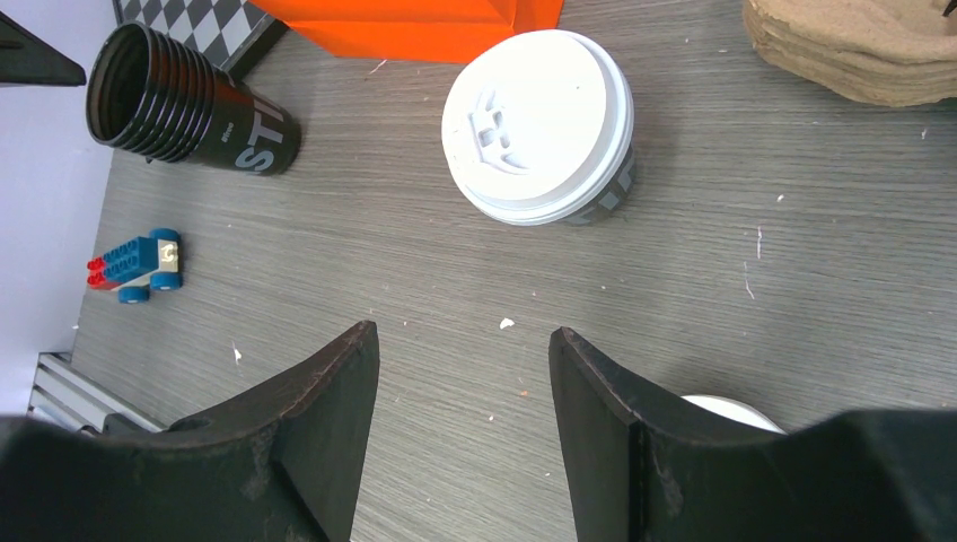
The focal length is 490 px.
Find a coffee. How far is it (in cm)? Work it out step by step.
Pixel: (538, 123)
Endpoints: (440, 127), (634, 127)
Size in pixels = 634 - 440 = 194 px
Real size ~ 8.7 cm
Distance from the camera = focal length * real size / size in pixels = 490 * 8.7 / 194 = 22.0 cm
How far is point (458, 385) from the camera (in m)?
0.34
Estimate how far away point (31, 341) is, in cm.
64.6
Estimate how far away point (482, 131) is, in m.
0.23
